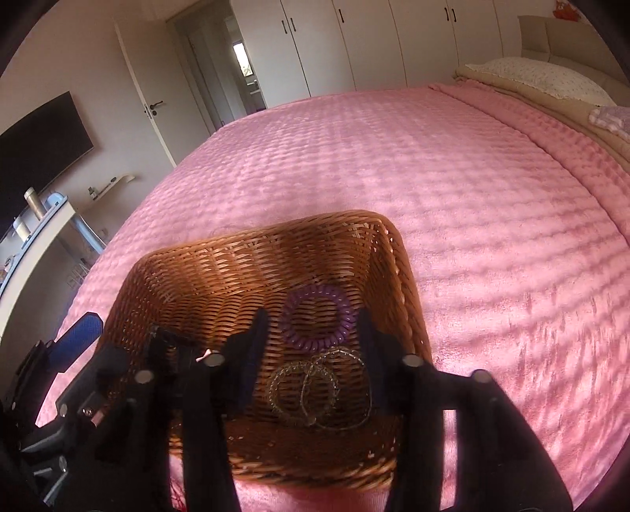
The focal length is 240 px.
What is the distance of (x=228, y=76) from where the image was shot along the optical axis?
2.74 m

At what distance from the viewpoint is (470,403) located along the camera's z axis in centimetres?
6.2

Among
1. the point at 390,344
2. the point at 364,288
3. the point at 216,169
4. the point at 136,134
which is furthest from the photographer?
the point at 136,134

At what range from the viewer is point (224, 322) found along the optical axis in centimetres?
21.4

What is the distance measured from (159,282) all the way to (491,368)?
0.35 metres

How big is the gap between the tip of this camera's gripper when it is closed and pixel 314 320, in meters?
0.07

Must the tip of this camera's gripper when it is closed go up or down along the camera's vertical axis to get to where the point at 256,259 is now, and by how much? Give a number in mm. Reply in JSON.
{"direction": "up", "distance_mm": 33}

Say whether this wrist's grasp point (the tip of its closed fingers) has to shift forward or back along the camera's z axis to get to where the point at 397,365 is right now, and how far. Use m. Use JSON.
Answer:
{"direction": "back", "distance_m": 0.045}

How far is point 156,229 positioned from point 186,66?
2.90m

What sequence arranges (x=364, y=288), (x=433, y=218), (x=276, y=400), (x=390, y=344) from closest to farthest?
(x=390, y=344) → (x=276, y=400) → (x=364, y=288) → (x=433, y=218)

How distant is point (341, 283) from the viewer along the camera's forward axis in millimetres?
218

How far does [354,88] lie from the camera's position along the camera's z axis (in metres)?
1.51

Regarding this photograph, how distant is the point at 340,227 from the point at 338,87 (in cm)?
183.4

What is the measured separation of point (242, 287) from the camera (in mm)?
242

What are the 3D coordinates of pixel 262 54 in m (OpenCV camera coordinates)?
(-0.389, -1.507, 1.323)

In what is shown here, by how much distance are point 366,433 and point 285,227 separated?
173 mm

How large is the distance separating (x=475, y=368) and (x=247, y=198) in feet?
1.27

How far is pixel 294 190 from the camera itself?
14.60 inches

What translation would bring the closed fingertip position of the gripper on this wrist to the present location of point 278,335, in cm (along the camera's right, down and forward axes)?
(-3.1, 2.9, 6.4)

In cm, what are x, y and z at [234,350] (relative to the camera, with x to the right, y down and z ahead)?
(-3.3, 3.9, 9.3)

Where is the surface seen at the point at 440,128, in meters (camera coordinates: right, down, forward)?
(0.295, -0.299, 0.454)

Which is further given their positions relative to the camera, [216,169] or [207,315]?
[216,169]

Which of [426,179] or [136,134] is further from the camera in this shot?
[136,134]

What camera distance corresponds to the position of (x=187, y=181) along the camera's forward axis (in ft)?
1.86

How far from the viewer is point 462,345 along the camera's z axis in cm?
15.5

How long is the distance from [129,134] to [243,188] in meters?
1.86

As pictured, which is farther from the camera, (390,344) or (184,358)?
(184,358)
